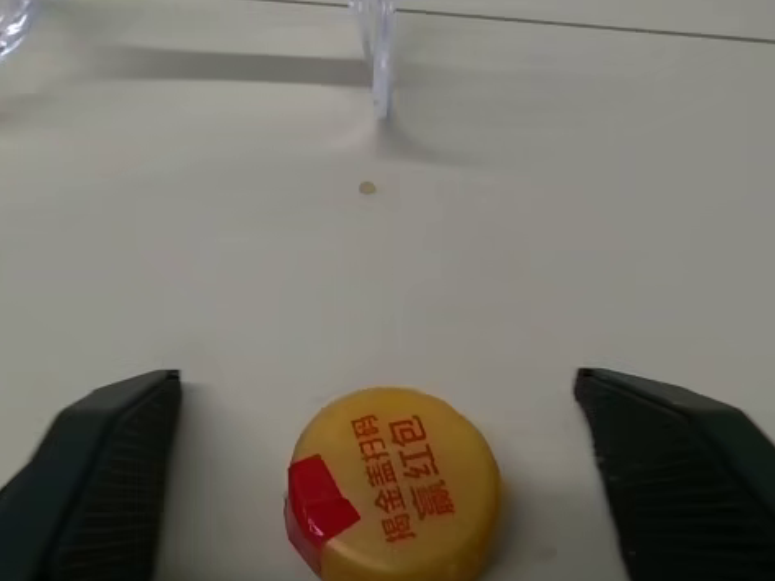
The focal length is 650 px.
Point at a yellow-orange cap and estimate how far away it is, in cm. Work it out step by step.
Position in the image: (397, 498)
Edge pixels: (287, 491), (499, 510)
Apparent size = sqrt((499 - 287)**2 + (510 - 491)**2) = 213 px
Real size ~ 2.9 cm
Depth = focal length * real size / apparent size = 650 * 2.9 / 213 = 8.8 cm
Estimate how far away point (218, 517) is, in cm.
9.7
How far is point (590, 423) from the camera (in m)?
0.096
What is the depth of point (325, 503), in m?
0.086
